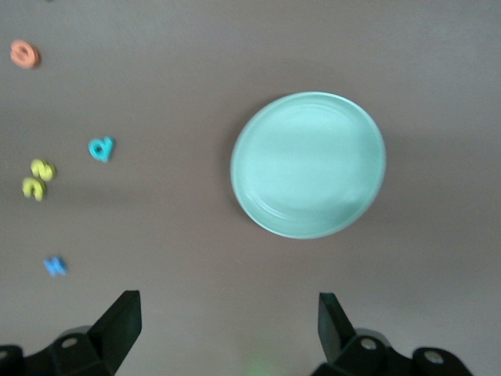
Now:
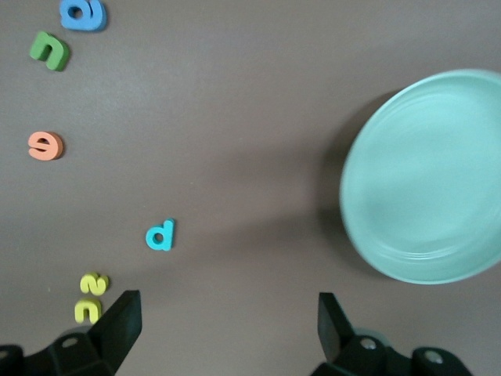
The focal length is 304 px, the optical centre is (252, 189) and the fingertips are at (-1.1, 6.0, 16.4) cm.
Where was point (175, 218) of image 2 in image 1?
[114, 139]
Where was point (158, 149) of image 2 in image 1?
[112, 83]
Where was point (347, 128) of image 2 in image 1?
[247, 114]
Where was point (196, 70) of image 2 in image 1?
[154, 34]
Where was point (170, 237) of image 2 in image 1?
[108, 152]
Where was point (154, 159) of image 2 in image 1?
[107, 90]
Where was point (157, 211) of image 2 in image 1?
[101, 129]
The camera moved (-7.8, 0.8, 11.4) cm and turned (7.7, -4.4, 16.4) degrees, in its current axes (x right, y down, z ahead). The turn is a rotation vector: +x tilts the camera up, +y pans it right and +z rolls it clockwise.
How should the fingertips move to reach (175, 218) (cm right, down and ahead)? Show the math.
Same point in image 1: (114, 139)
Lens distortion: small
Without the rotation = (114, 139) rotated by (-7.7, 4.4, -16.4) degrees = (139, 217)
Disparity in x = 139 - 175 = -36 px
Pixels from centre = 139 - 252 = -113 px
Depth = (focal length × move right - pixels from centre × move ahead) / disparity = (304 × (-7.8) - (-113) × 11.4) / (-36) = (-2371.2 - (-1288.2)) / (-36) = -1083 / (-36) = 30.1 cm
Right of the camera = (x - centre x) × depth / focal length = (175 - 252) × 30.1 / 304 = -7.6 cm
Down from the camera = (y - centre y) × depth / focal length = (218 - 189) × 30.1 / 304 = 2.9 cm
Offset = (right, down, depth) - fingertips = (-7.6, 2.9, 30.1) - (-1.1, 6.0, 16.4) = (-6.5, -3.1, 13.7) cm
Between the fingers? no
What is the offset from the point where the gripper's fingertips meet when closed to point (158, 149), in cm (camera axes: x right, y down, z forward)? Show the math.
Same point in image 1: (112, 83)
Lens distortion: small
Without the rotation = (112, 83) rotated by (-7.7, 4.4, -16.4) degrees = (126, 167)
Disparity in x = 126 - 158 = -32 px
Pixels from centre = 126 - 252 = -126 px
Depth = (focal length × move right - pixels from centre × move ahead) / disparity = (304 × (-7.8) - (-126) × 11.4) / (-32) = (-2371.2 - (-1436.4)) / (-32) = -934.8 / (-32) = 29.2 cm
Right of the camera = (x - centre x) × depth / focal length = (158 - 252) × 29.2 / 304 = -9.0 cm
Down from the camera = (y - centre y) × depth / focal length = (149 - 189) × 29.2 / 304 = -3.8 cm
Offset = (right, down, depth) - fingertips = (-9.0, -3.8, 29.2) - (-1.1, 6.0, 16.4) = (-7.9, -9.8, 12.8) cm
Between the fingers? no
